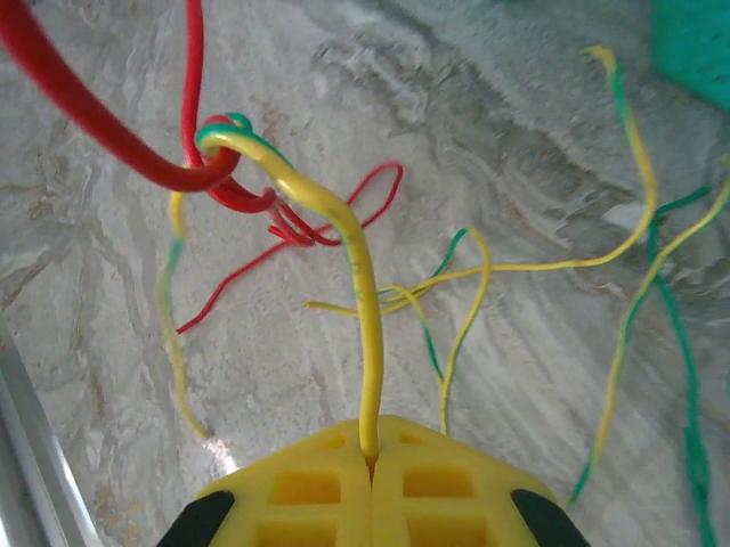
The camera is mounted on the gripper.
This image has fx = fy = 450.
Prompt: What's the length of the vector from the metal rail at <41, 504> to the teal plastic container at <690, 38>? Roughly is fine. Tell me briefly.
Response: About 15 inches, straight-line.

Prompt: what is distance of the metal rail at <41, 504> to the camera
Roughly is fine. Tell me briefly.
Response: The metal rail at <41, 504> sits about 9 inches away.

